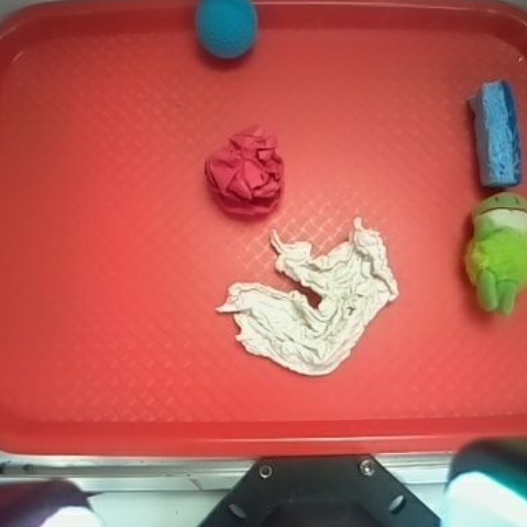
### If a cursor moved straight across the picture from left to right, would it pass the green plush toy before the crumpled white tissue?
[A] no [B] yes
[A]

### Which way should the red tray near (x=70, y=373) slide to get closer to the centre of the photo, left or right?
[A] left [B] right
[B]

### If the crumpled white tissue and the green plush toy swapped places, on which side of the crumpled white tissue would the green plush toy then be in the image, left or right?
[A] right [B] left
[B]

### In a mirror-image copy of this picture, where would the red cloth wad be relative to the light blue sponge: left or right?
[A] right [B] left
[A]

